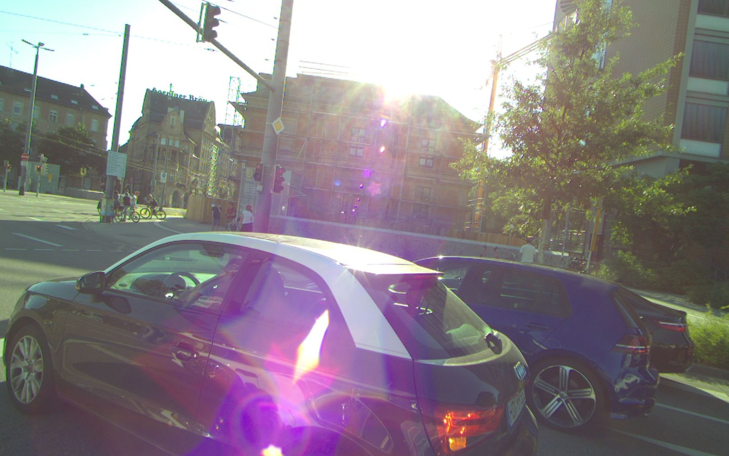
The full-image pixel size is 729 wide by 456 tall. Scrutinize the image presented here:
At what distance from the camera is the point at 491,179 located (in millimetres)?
10914

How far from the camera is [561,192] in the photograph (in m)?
9.22

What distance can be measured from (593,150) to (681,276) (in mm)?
18244

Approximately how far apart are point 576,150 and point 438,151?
98.8 ft

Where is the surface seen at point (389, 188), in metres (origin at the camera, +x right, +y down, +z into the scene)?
(2.14, -3.28, 38.35)

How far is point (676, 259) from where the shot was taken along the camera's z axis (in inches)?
1001

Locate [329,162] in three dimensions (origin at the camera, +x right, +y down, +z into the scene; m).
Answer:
(-2.99, -5.37, 37.38)

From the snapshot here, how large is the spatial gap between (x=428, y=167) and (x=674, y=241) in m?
18.6

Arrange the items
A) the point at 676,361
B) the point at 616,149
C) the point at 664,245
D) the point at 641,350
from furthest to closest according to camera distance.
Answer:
the point at 664,245
the point at 616,149
the point at 676,361
the point at 641,350

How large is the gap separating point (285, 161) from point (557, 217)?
2911 centimetres

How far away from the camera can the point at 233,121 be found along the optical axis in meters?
36.0

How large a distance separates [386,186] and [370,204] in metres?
1.97

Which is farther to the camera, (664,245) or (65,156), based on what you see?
(65,156)

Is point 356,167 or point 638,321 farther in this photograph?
point 356,167

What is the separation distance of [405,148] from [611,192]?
30246 millimetres

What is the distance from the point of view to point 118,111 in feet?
76.7

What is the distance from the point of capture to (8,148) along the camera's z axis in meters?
68.2

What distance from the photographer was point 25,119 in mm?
74083

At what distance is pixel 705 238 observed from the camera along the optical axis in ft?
81.8

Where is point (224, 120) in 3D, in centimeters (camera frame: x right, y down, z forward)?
(-1161, -858, 3613)

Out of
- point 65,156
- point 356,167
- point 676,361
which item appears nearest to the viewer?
point 676,361

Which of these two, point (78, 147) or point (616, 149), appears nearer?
point (616, 149)

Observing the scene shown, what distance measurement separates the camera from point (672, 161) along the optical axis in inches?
1058
